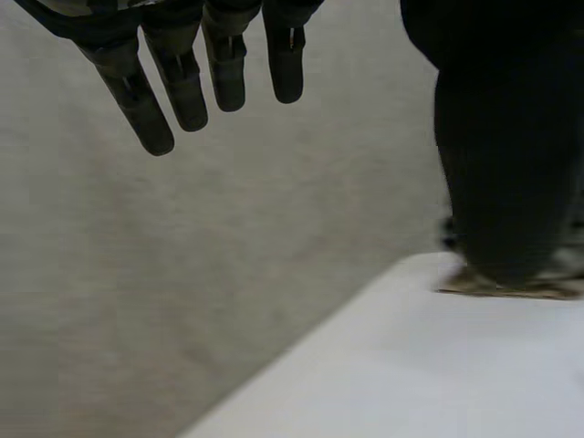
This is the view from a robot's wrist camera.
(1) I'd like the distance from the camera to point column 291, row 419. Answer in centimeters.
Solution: 51.5 centimeters
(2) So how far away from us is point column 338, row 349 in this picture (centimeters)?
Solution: 66.0 centimeters
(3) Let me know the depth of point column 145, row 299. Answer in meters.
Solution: 0.606 meters
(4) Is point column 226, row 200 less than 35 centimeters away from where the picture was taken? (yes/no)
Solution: no
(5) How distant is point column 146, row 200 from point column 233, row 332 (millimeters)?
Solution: 295 millimeters
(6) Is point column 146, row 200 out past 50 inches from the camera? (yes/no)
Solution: no
